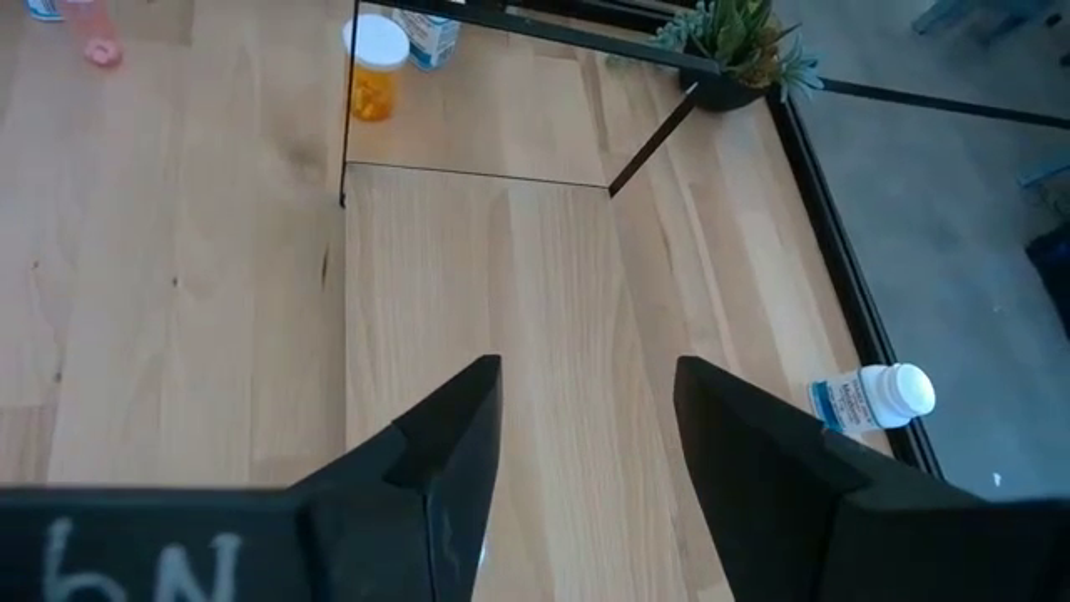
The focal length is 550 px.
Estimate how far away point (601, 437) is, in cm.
34.9
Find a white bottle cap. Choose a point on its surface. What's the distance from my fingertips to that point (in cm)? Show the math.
Where the fingertips would meet: at (587, 390), depth ≈ 10.9 cm
White bottle cap: at (912, 385), depth ≈ 41.3 cm
Forward = object depth - fingertip depth = 41.3 - 10.9 = 30.4 cm
Right of the fingertips ≈ 27.8 cm
Down from the fingertips ≈ 4.9 cm
Distance = √(forward² + right² + down²) = √(30.4² + 27.8² + 4.9²) = 41.5 cm
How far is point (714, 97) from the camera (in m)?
0.56
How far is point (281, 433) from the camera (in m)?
0.33
